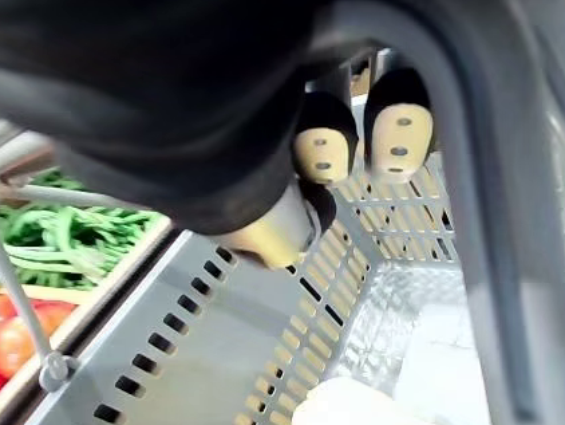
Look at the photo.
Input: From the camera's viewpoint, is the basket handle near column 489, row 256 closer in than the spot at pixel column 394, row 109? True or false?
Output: True.
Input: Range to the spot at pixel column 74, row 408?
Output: Looks like 21.7 cm.
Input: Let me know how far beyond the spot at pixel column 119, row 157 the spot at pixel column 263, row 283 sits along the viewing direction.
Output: Close to 24.0 cm.
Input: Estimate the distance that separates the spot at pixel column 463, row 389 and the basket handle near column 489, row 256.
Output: Roughly 29.5 cm.
